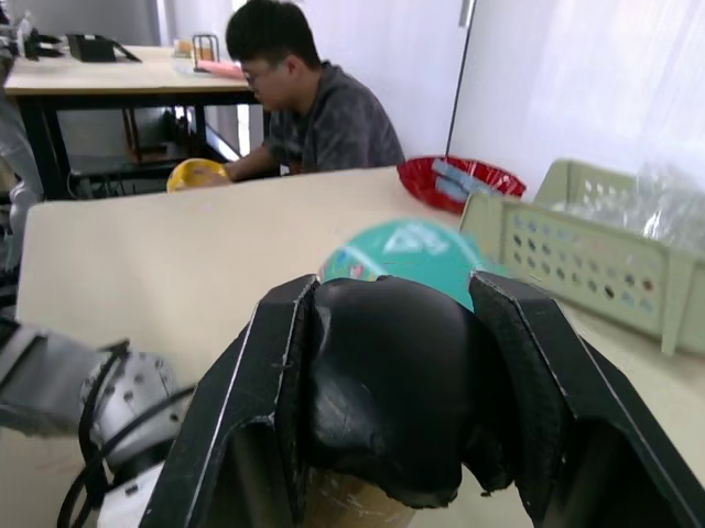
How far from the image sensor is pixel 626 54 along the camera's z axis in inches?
28.39

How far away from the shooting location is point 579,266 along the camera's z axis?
1.634 ft

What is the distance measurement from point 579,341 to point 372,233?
274mm

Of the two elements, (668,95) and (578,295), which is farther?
(668,95)

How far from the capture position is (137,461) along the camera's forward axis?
0.827ft

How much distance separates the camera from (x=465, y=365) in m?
0.070

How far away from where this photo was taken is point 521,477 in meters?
0.068

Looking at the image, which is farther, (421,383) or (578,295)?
(578,295)

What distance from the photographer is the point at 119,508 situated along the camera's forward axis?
0.198 metres

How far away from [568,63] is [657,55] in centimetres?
15.6

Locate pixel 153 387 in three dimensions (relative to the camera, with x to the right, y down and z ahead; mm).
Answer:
(-132, 85, 281)

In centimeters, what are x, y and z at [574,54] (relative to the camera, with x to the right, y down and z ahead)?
(42.3, -39.2, 79.8)

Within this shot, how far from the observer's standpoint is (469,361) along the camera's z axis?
71mm

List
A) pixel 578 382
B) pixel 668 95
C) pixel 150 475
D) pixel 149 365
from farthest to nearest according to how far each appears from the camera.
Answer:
pixel 668 95
pixel 149 365
pixel 150 475
pixel 578 382

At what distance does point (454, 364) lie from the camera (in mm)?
69

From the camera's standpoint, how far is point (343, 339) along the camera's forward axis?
2.82 inches

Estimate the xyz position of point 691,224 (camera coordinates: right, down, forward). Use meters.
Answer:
(0.380, -0.040, 0.469)

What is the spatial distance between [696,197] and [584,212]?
0.554ft

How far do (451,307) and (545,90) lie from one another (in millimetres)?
929

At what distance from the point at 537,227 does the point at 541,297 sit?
19.23 inches

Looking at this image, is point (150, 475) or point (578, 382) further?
point (150, 475)

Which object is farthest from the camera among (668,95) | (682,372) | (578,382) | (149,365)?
(668,95)
